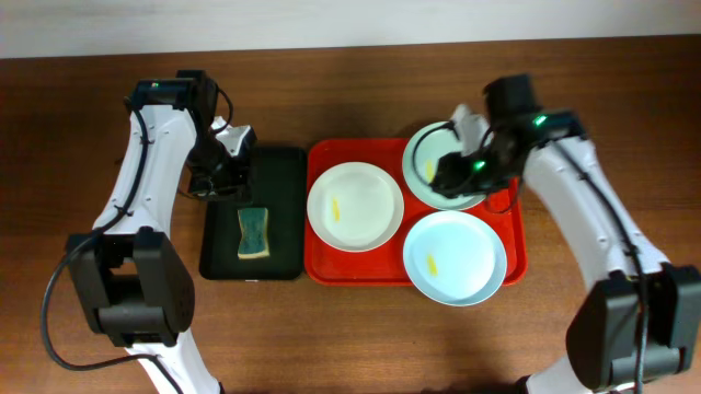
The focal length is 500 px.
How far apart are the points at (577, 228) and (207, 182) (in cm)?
49.3
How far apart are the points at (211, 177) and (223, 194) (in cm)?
4.2
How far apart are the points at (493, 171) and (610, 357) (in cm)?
31.0
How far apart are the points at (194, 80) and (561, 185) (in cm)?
43.9
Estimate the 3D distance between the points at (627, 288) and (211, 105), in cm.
55.6
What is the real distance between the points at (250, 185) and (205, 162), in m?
0.073
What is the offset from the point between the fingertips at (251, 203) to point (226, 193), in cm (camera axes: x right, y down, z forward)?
-2.3, -1.6, -7.8
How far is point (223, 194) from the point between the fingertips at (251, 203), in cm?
8.6
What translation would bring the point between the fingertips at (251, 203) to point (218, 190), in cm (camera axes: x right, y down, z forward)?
-3.0, -1.9, -9.4
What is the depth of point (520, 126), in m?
0.580
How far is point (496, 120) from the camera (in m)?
0.672
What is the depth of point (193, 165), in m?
0.689
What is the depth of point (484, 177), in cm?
71.4
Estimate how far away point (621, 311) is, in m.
0.431
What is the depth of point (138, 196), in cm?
50.1
